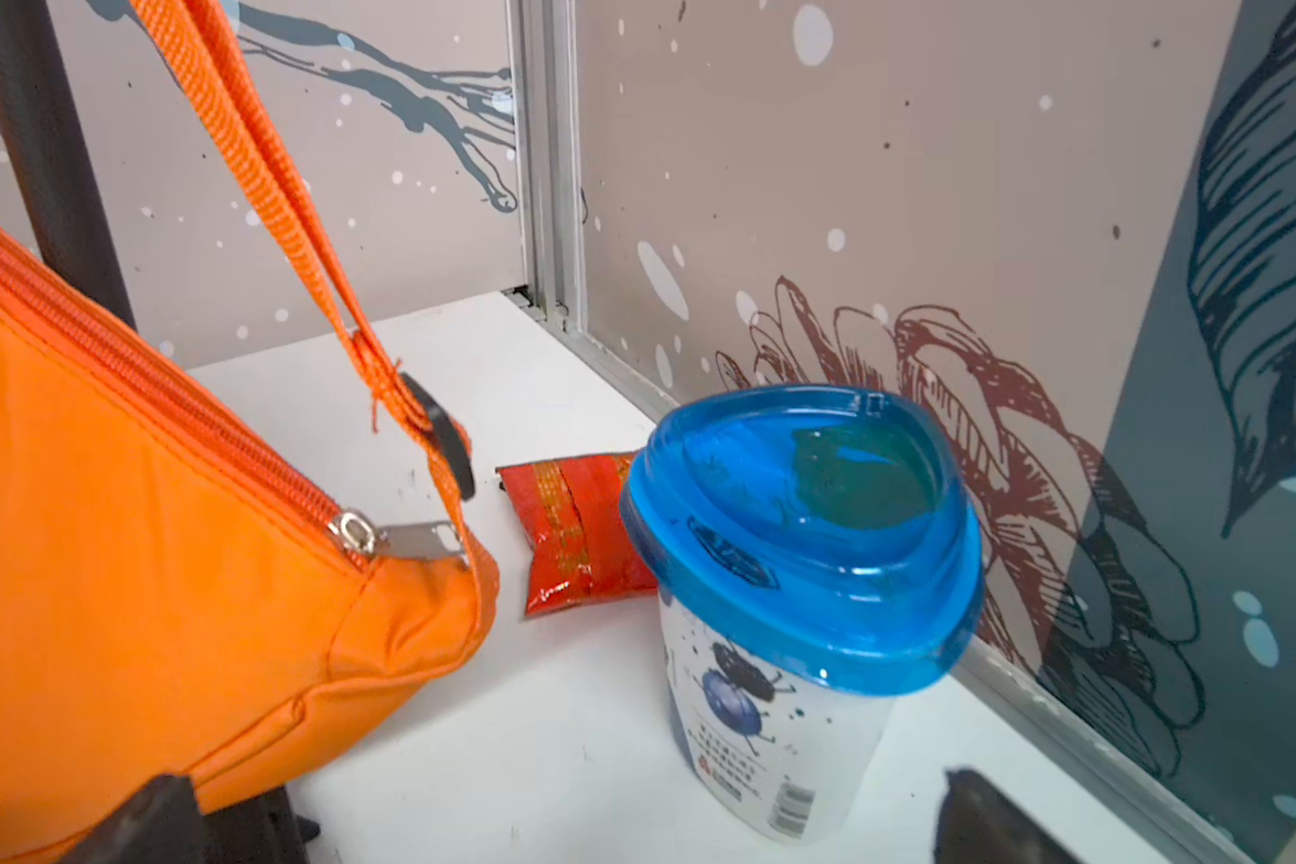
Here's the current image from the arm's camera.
Toward which side of the frame must the blue-lidded cup be moved to get to the red packet? Say left or right. Answer: left
Is the blue-lidded cup skinnier than 2 in? Return a boolean. Answer: false
If someone dragged the red packet to the blue-lidded cup, would that drag bring the object closer to the camera or farther from it? Answer: closer
